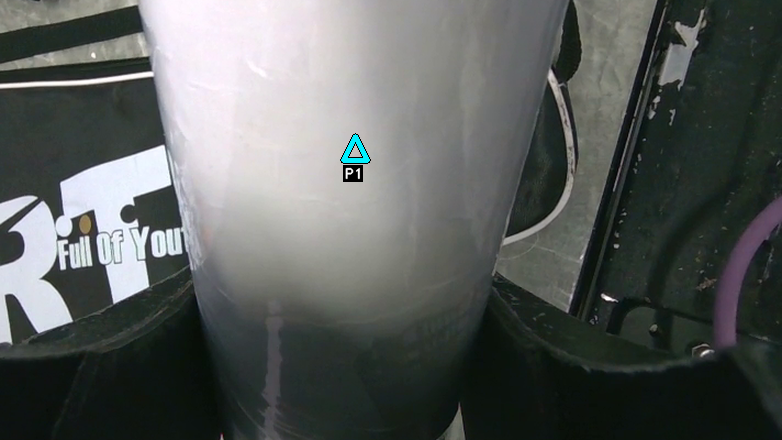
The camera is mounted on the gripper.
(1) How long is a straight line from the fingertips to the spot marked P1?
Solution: 0.093 m
